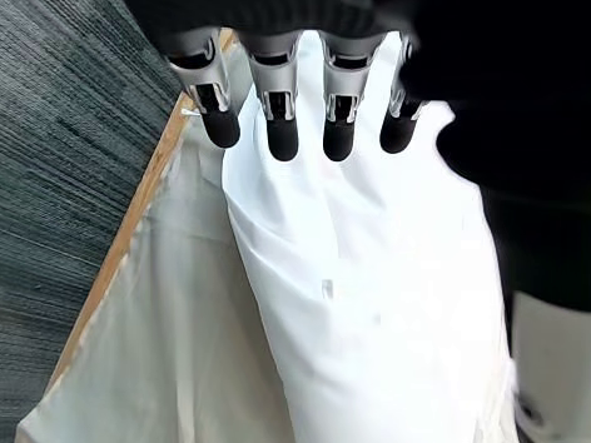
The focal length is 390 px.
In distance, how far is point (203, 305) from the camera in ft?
1.070

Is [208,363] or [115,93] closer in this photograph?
[208,363]

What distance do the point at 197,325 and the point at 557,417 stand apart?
288 millimetres

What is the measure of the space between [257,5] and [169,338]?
310 millimetres

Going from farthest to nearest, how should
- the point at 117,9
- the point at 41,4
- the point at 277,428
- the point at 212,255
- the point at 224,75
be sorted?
the point at 117,9
the point at 41,4
the point at 212,255
the point at 277,428
the point at 224,75

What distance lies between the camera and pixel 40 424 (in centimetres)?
34.6

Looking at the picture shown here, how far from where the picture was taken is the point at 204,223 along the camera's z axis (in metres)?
0.358

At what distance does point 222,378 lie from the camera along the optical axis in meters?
0.298

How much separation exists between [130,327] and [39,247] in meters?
0.329

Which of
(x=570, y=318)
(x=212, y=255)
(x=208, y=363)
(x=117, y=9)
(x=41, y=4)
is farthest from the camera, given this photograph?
(x=117, y=9)

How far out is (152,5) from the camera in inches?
2.89

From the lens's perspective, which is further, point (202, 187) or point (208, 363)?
point (202, 187)

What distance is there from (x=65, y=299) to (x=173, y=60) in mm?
621

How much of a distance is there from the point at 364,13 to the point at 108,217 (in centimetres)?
67.5

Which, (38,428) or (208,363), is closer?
(208,363)

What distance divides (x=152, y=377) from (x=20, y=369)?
39.3cm

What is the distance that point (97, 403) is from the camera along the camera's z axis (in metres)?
0.337

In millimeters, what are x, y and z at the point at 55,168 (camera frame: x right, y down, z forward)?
(-351, -78, 591)

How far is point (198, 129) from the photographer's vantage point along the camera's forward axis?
0.401 meters

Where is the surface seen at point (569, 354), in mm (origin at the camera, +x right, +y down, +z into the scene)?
(45, 22, 63)

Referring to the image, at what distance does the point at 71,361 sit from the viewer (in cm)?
37.2

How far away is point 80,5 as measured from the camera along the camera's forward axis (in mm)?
591

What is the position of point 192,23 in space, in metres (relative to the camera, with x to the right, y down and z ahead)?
(-0.020, -0.038, 0.076)
